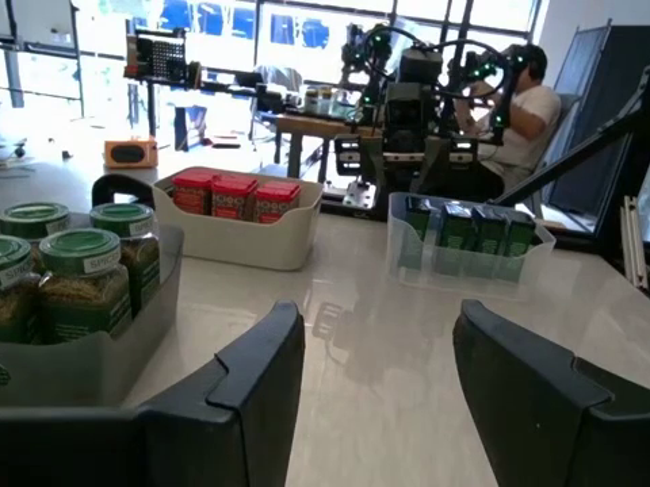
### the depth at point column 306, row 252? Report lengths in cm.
Somewhere near 64.6 cm.

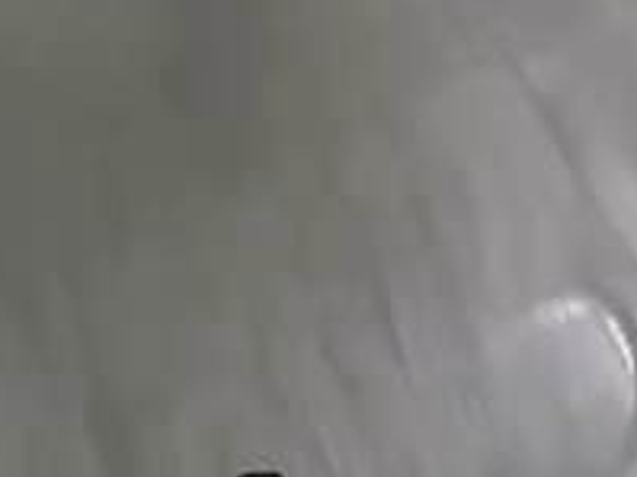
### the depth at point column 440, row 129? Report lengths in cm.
Somewhere near 19.5 cm.

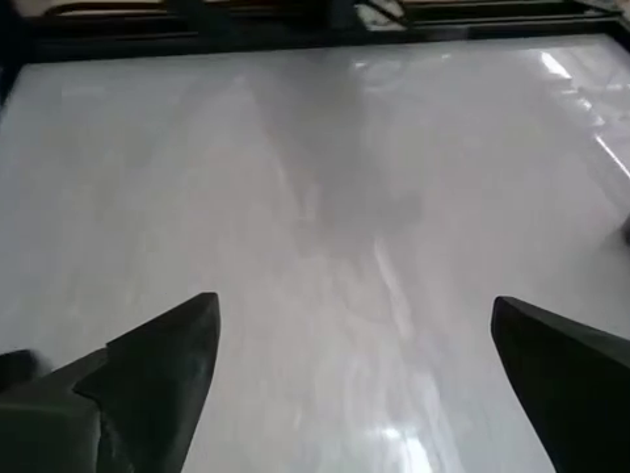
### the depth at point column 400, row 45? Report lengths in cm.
Somewhere near 51.0 cm.

